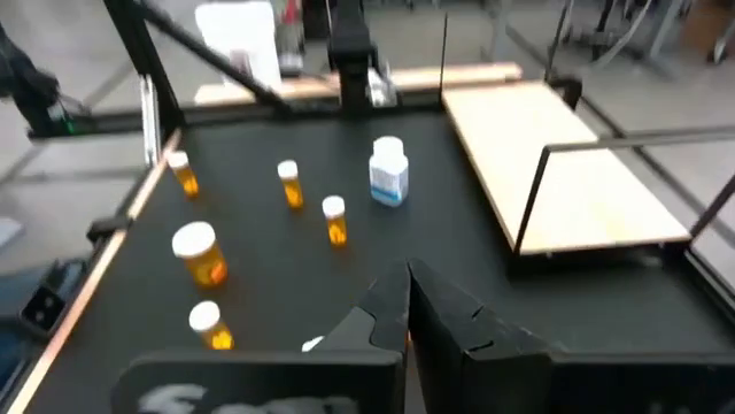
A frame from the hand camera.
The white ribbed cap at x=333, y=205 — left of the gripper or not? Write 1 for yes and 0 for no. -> 1
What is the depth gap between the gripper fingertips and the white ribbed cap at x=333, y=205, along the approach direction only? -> 329 mm
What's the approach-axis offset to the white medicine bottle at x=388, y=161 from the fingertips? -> 390 mm
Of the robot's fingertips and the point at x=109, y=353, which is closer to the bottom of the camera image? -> the point at x=109, y=353
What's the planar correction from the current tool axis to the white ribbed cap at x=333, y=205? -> 54 mm to the left and 100 mm down
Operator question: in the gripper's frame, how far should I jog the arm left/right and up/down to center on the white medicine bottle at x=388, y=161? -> 15 mm to the right and 61 mm down
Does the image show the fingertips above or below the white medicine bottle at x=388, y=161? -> below
